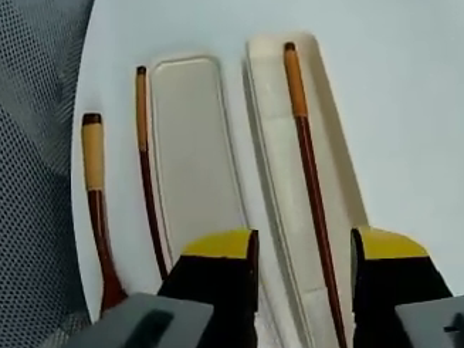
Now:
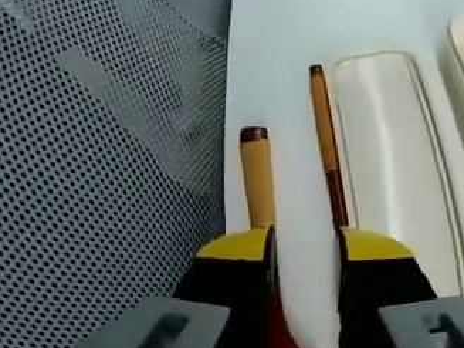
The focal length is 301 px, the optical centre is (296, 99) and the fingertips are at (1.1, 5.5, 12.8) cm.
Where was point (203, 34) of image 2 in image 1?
[73, 25]
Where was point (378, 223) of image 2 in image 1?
[178, 203]
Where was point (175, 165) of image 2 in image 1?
[38, 144]
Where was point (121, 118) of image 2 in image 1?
[1, 103]
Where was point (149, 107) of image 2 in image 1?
[22, 93]
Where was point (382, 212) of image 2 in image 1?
[182, 193]
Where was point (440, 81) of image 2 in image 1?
[241, 86]
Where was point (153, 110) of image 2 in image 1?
[25, 95]
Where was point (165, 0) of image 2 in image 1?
out of view
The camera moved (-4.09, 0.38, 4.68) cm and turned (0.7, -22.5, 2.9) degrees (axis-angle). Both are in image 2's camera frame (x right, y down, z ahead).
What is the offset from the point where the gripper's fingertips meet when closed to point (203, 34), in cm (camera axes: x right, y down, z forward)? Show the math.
Same point in image 1: (73, 25)
Lens distortion: too large to triangulate
Estimated depth: about 20.7 cm
Right of the camera: about -6.7 cm
Down from the camera: about -4.6 cm
From the fingertips = (right, down, depth) - fingertips = (-6.7, -4.6, 20.7) - (1.1, 5.5, 12.8) = (-7.8, -10.1, 7.9) cm
If I closed now, would that point be between the fingertips? no
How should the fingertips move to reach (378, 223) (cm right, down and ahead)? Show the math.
Same point in image 1: (178, 203)
Lens distortion: too large to triangulate
Estimated depth: about 13.5 cm
Right of the camera: about 4.0 cm
Down from the camera: about 6.1 cm
From the fingertips = (right, down, depth) - fingertips = (4.0, 6.1, 13.5) - (1.1, 5.5, 12.8) = (2.9, 0.6, 0.7) cm
If I closed now, would that point be between the fingertips? maybe
